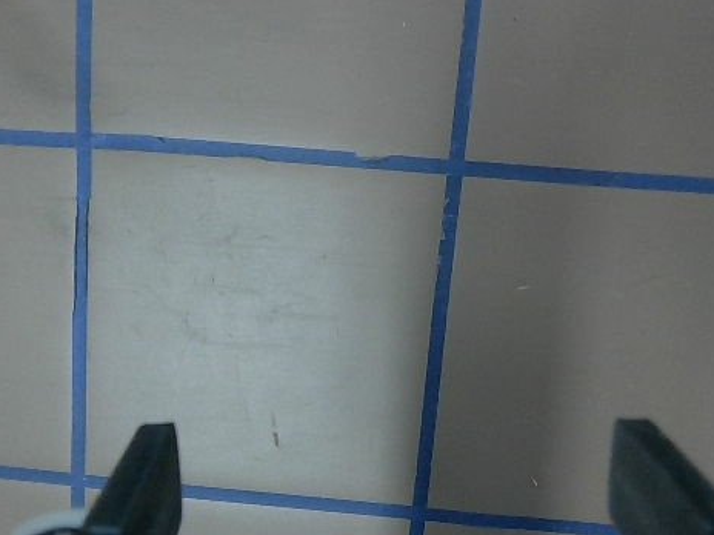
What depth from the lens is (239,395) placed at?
1.599 ft

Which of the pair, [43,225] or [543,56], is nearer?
[543,56]

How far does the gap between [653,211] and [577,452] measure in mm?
167

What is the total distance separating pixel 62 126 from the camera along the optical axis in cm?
45.8

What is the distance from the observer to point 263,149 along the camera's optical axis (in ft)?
1.498

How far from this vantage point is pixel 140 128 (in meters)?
0.457

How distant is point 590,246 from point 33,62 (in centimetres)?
37.3

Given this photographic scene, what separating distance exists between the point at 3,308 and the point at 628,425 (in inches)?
17.66

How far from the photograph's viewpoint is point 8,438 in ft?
1.638

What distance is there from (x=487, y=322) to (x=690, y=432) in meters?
0.155

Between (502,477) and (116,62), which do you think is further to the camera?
(502,477)

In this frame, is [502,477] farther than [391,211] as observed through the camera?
Yes

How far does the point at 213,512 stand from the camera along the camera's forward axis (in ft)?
1.652

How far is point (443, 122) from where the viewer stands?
1.475ft

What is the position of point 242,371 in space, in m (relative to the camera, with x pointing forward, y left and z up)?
(0.484, 0.077, -0.070)

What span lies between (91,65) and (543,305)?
327mm

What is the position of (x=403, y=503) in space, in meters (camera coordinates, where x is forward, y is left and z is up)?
(0.497, -0.032, -0.163)

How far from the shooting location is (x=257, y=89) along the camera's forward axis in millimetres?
450

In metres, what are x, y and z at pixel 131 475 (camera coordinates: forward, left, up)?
(0.121, 0.038, -0.035)

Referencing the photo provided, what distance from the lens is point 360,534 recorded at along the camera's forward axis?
503mm

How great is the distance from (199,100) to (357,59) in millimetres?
103
